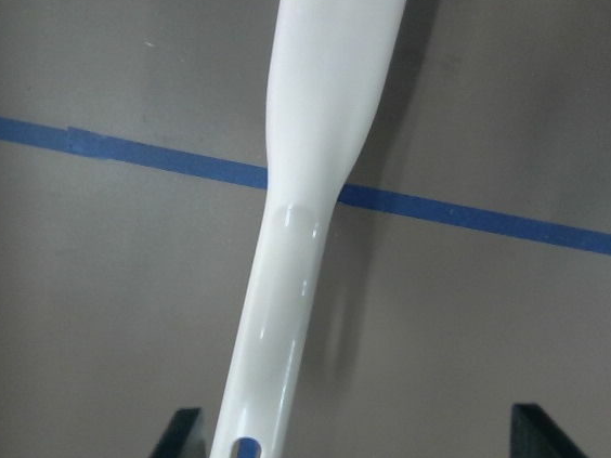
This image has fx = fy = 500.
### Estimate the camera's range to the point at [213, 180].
Approximately 22.4 cm.

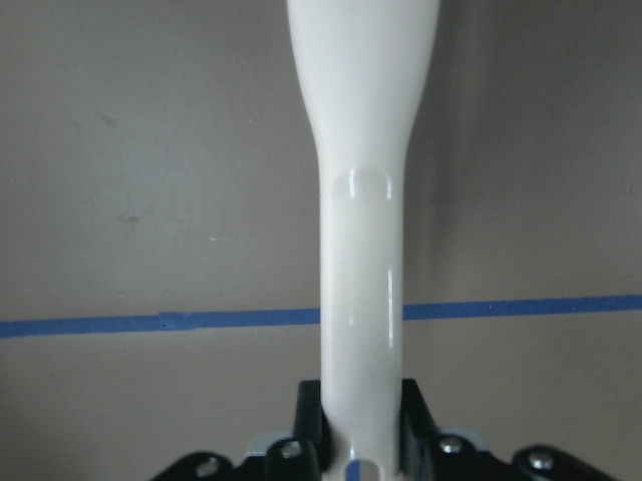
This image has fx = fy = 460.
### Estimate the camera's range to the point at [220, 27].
Approximately 18.4 cm.

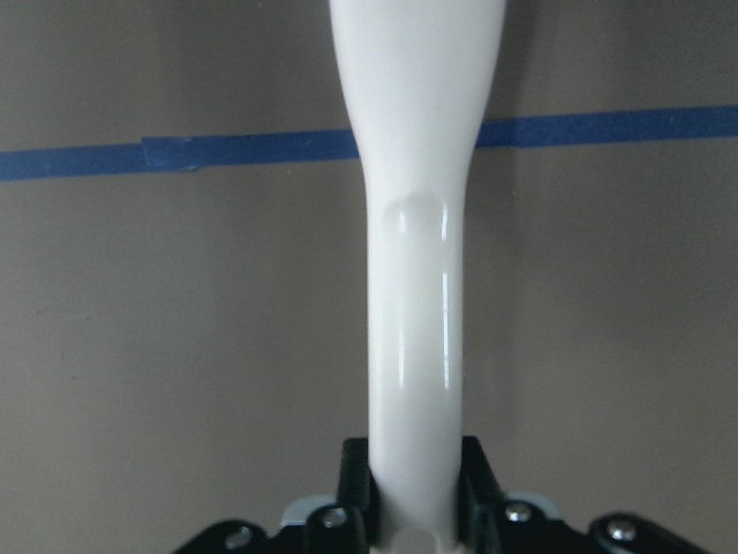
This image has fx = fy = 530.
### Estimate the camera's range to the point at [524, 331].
Approximately 20.2 cm.

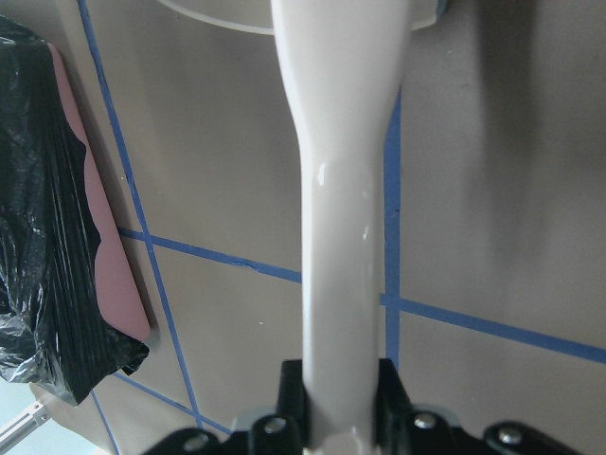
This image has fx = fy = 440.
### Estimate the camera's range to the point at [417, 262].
Approximately 26.8 cm.

